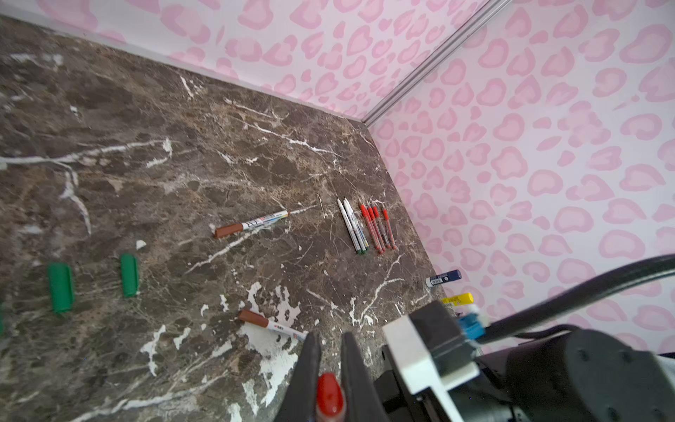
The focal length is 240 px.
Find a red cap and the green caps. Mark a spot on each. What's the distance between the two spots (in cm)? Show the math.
Red cap: pixel (329, 398), depth ≈ 6.9 cm
Green caps: pixel (129, 270), depth ≈ 25.1 cm
Gap in the image plane ≈ 21.1 cm
Depth gap = 25.1 − 6.9 = 18.2 cm
Straight-line distance = √(gap in the image plane² + depth gap²) = √(21.1² + 18.2²) = 27.9 cm
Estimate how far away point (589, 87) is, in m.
0.570
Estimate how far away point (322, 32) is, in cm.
51.9
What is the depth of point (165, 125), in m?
0.353
